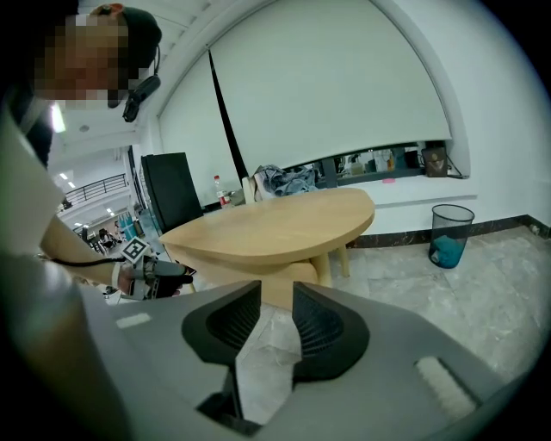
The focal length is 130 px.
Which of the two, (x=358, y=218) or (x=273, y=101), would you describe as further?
(x=273, y=101)

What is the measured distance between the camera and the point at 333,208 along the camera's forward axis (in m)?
0.27

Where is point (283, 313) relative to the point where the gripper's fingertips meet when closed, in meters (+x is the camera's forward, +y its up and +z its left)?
(0.401, -0.373, -0.037)

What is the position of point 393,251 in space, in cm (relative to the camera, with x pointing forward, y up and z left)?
(61.4, -20.3, -69.5)

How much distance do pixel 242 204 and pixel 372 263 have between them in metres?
1.05

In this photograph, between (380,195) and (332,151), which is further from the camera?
(332,151)

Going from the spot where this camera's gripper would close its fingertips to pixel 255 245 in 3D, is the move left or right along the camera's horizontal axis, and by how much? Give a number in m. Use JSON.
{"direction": "left", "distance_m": 0.026}

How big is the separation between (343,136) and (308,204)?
72.7 cm

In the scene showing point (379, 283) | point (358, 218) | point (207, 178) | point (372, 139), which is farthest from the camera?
point (207, 178)

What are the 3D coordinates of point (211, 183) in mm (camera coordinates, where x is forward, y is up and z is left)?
(1478, 422, 811)

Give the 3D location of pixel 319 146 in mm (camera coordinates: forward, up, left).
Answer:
(847, 515, -309)

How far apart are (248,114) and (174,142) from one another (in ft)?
5.16

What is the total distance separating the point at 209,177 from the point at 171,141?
1.26 meters

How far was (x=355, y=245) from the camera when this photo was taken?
2.565 ft

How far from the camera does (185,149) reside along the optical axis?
152.3 cm

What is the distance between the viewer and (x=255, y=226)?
0.29 m

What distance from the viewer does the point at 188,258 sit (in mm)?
407

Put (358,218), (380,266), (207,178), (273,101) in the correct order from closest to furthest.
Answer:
(358,218) → (380,266) → (273,101) → (207,178)

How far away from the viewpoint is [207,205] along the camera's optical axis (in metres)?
1.71

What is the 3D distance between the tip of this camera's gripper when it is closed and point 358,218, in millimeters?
164

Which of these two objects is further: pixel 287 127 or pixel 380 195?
pixel 287 127

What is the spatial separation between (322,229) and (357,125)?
0.90 metres

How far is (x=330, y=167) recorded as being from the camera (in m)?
0.87

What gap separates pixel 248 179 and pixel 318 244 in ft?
3.10

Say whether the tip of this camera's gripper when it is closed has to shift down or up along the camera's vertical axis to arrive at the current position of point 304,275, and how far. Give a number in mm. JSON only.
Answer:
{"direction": "down", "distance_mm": 28}

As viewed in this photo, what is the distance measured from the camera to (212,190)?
151.7 cm

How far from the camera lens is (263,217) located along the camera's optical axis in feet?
1.18
